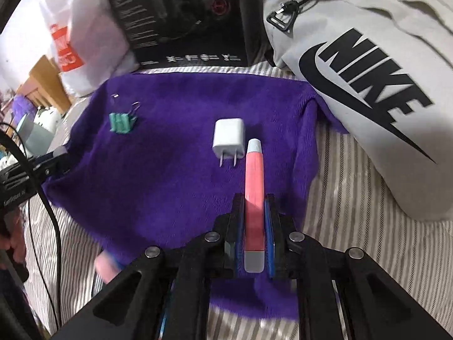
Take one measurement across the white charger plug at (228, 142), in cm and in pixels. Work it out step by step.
Actual span ≈ 3.7 cm
Opposite edges: (227, 118), (229, 158)
Span in pixels = √((229 − 227)² + (158 − 118)²) = 40 px
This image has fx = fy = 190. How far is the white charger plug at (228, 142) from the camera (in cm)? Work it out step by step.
Depth = focal length × actual span / span in pixels = 190 × 3.7 / 40 = 17.6 cm
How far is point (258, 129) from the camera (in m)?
0.198
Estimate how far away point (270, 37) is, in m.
0.206
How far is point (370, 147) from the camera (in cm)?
14.3
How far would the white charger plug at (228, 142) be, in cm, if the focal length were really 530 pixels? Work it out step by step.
Depth = focal length × actual span / span in pixels = 530 × 3.7 / 40 = 49.0 cm
